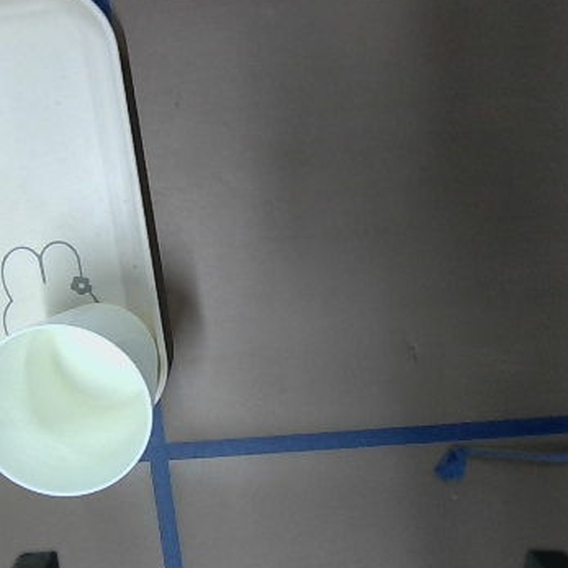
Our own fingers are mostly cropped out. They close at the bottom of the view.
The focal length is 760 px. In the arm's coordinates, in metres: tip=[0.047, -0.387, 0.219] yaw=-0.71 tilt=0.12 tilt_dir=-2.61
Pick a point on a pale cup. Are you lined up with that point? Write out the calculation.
Pale cup: pixel (66, 408)
Where the gripper would land: (281, 309)
Error right in the picture ≈ -0.108 m
Error up in the picture ≈ -0.046 m
Picture right, in the arm's axes = (cos(yaw), sin(yaw)) = (cos(-0.71), sin(-0.71)) = (0.758, -0.652)
Picture up, in the arm's axes = (-sin(yaw), cos(yaw)) = (0.652, 0.758)
Move = error right * picture right + error up * picture up = -0.108 * (0.758, -0.652) + (-0.046) * (0.652, 0.758) = (-0.112, 0.036) m
Target = tip + move = (0.047, -0.387) + (-0.112, 0.036) = (-0.065, -0.351) m
Distance to move = sqrt((-0.112)^2 + 0.036^2) = 0.118 m
Lined up (within 0.02 m)? 0.118 >= 0.02, so no
